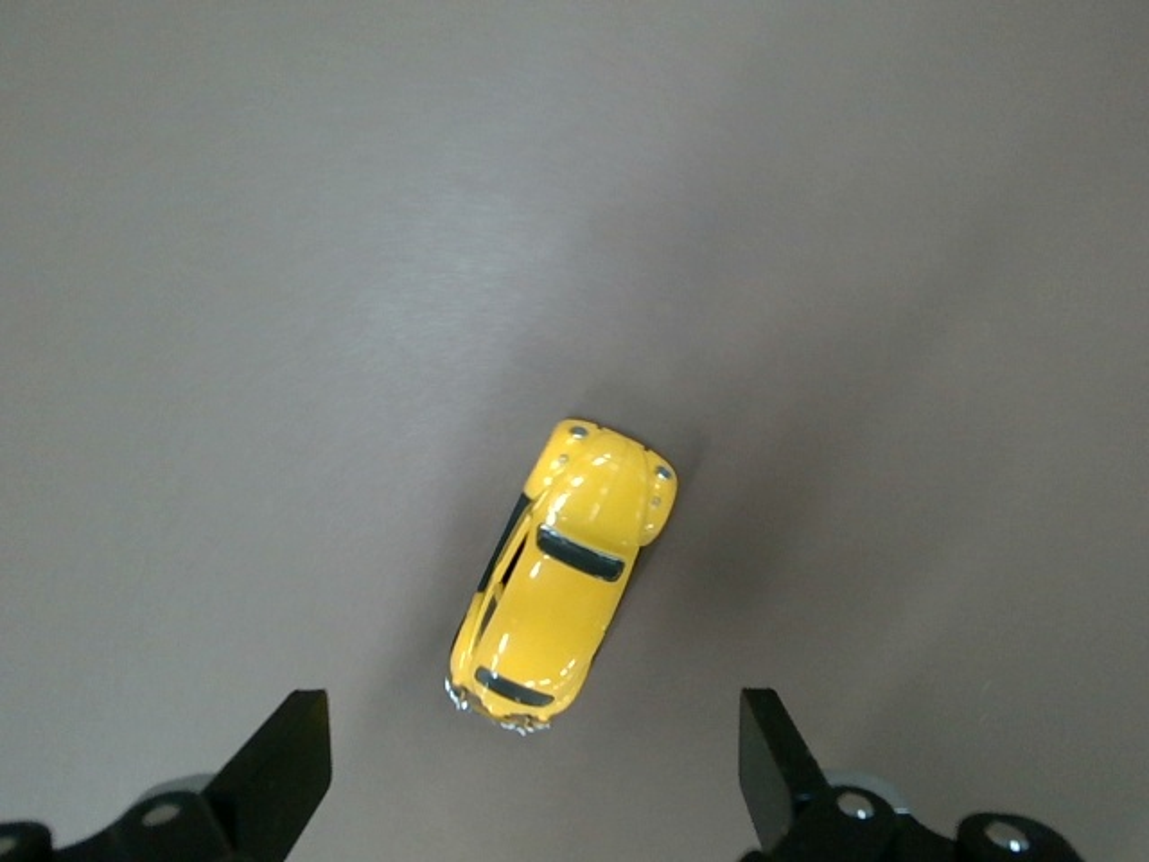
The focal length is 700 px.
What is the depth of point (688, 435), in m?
0.243
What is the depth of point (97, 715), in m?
0.247
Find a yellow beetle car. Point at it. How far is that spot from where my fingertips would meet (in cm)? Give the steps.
Where the fingertips would meet: at (536, 701), depth ≈ 16.4 cm
Yellow beetle car: at (596, 501), depth ≈ 21.8 cm
Forward = object depth - fingertip depth = 21.8 - 16.4 = 5.4 cm
Right of the fingertips ≈ 1.6 cm
Down from the fingertips ≈ -4.3 cm
Total distance = √(forward² + right² + down²) = √(5.4² + 1.6² + (-4.3)²) = 7.1 cm
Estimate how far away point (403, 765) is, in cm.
25.3
